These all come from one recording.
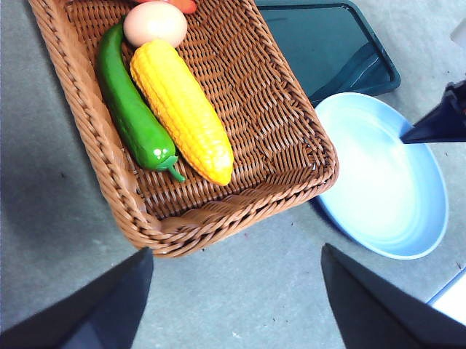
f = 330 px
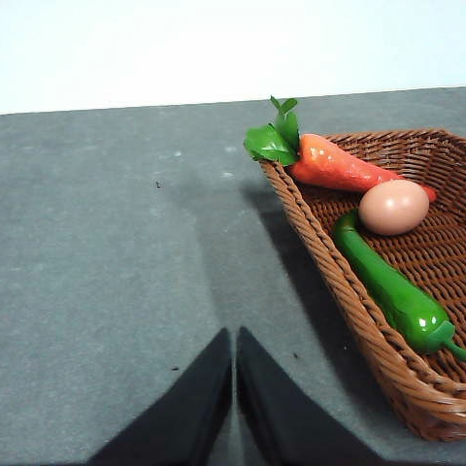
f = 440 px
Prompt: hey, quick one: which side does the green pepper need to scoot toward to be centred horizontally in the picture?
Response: Left

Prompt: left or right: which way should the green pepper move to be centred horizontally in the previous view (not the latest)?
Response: Right

